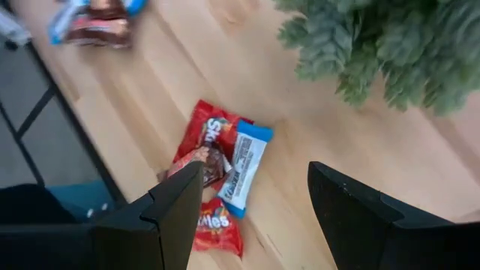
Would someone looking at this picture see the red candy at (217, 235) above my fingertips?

no

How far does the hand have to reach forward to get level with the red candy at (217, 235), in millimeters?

~105 mm

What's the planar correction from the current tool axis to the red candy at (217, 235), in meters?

left by 0.032 m / down by 0.134 m

